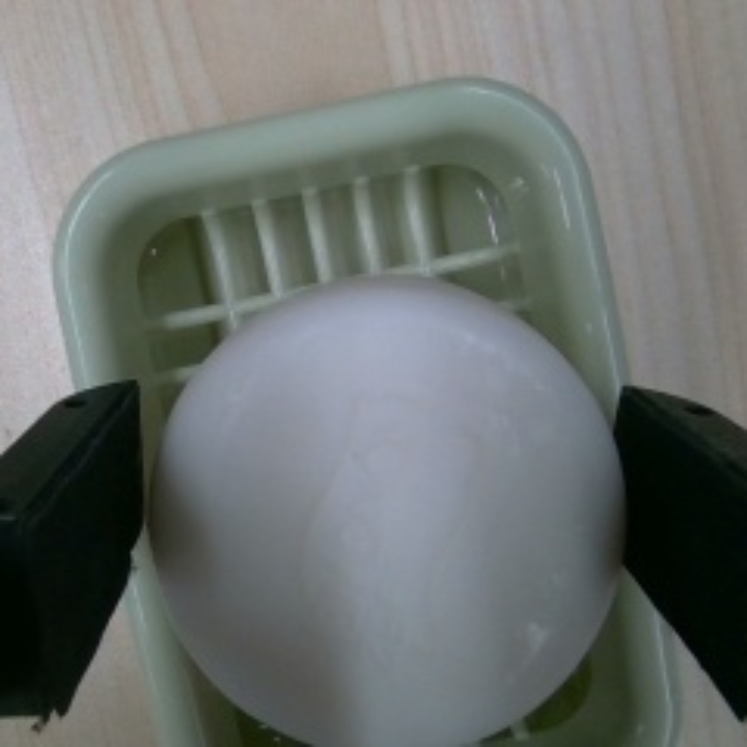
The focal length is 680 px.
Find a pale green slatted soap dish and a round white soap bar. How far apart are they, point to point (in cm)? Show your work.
Pale green slatted soap dish: pixel (328, 182), depth ≈ 10.8 cm
Round white soap bar: pixel (387, 518), depth ≈ 8.6 cm
Offset in the image plane ≈ 5.0 cm
Depth offset = 10.8 - 8.6 = 2.2 cm
Distance = sqrt(offset in the image plane^2 + depth offset^2) = sqrt(5.0^2 + 2.2^2) = 5.5 cm
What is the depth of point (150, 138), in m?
0.132
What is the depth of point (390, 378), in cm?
8.6
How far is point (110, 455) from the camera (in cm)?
8.0
